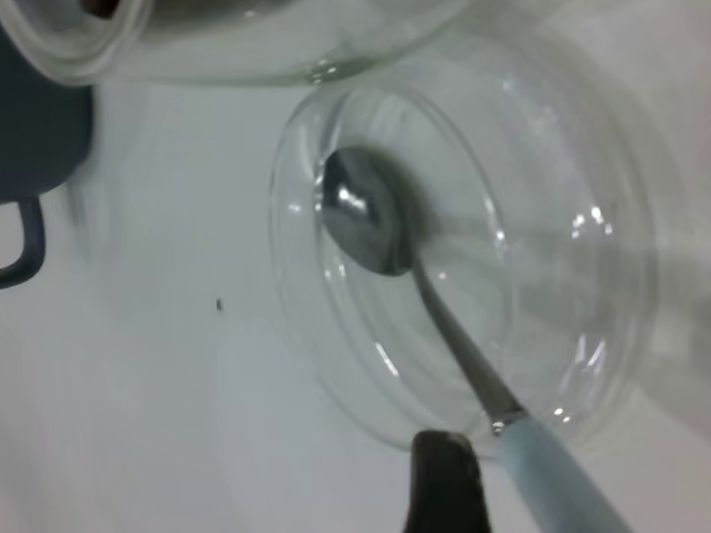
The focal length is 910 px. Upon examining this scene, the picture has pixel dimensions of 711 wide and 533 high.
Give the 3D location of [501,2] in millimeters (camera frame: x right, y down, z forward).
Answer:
(27, -49, 170)

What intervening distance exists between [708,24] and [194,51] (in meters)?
0.161

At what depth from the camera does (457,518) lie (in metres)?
0.100

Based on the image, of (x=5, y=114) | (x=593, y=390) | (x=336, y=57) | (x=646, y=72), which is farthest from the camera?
(x=5, y=114)

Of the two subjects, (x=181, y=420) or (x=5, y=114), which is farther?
(x=181, y=420)

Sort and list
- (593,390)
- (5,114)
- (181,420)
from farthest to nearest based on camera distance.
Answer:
(181,420)
(5,114)
(593,390)

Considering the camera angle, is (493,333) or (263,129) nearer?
(493,333)

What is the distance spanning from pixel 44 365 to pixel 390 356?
305 millimetres

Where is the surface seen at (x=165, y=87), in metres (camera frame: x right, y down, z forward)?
(-0.060, -0.057, 0.286)

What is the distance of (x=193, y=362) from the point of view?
1.049 feet

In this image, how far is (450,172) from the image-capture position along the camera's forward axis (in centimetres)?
19.1

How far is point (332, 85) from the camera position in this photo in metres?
0.216

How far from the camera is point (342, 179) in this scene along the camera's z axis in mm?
215

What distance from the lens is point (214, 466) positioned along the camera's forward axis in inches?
12.91

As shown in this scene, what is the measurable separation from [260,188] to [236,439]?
97 mm

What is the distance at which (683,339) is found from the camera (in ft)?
0.516

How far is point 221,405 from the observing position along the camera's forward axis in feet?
1.018

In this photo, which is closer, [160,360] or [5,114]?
[5,114]

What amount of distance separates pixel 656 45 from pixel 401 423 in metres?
0.116

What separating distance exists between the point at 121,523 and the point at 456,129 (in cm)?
31.6

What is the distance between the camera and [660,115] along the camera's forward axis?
14.9 cm

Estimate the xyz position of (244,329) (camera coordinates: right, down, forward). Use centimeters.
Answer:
(-3.5, 2.0, 28.3)

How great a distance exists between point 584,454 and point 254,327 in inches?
4.82
